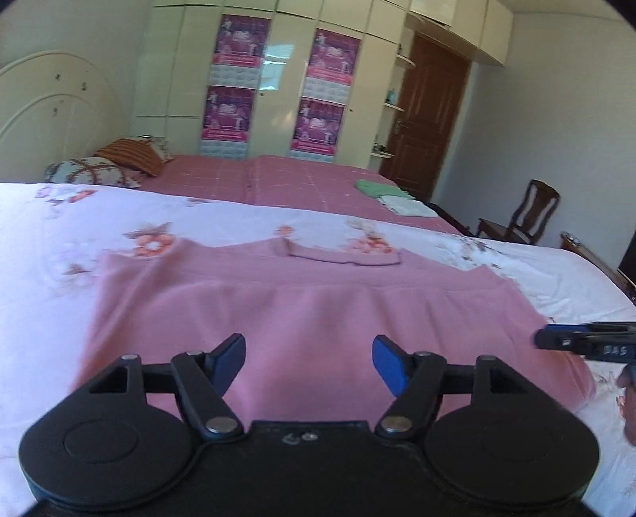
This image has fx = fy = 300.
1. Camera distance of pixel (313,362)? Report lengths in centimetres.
21.8 cm.
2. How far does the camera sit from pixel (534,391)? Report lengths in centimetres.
6.0 cm.
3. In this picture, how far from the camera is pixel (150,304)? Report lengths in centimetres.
22.8 cm.
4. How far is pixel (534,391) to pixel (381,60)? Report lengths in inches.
105.8 in.
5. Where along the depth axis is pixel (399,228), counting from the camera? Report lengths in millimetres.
487 mm.
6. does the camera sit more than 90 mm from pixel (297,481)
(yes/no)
No.
